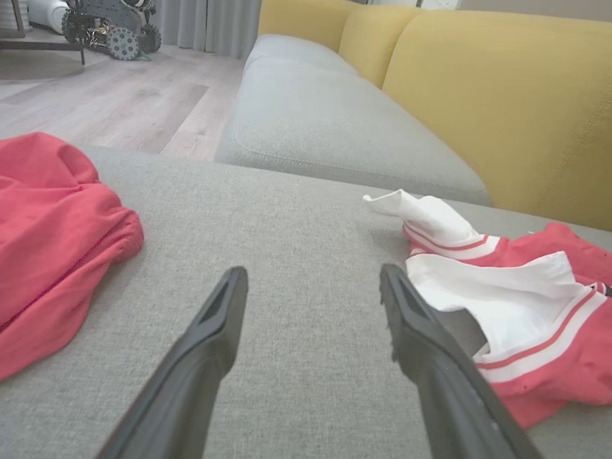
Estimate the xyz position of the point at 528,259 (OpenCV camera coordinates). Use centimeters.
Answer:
(20.9, 2.8, 30.8)

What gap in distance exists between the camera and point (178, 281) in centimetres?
24.0

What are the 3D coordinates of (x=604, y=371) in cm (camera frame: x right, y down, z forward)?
(20.7, 9.8, 21.7)

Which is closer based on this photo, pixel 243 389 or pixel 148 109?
pixel 243 389

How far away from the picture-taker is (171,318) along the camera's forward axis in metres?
0.212

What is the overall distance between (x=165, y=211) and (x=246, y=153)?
0.323 m

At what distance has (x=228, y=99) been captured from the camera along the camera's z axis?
83.79 inches

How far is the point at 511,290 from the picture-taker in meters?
0.262

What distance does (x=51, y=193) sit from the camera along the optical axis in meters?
0.243

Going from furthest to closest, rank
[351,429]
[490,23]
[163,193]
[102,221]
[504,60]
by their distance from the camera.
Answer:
[490,23] > [504,60] > [163,193] > [102,221] > [351,429]

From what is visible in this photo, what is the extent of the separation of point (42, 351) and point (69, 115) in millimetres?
1588

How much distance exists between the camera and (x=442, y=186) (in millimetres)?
667

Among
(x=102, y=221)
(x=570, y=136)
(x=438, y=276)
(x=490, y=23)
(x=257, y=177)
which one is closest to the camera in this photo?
(x=102, y=221)

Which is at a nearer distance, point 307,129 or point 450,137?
point 307,129

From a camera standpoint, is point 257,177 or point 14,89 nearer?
point 257,177

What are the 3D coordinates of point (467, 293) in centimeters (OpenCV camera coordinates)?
(13.1, 5.2, 26.6)

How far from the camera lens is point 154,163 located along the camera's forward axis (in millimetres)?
401

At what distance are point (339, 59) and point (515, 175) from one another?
1614 millimetres

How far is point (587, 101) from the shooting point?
1.909 feet

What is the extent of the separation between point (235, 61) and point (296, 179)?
10.767 ft

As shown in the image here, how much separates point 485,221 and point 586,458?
304mm

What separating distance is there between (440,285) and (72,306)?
260 millimetres

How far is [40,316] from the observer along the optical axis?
17.3 cm
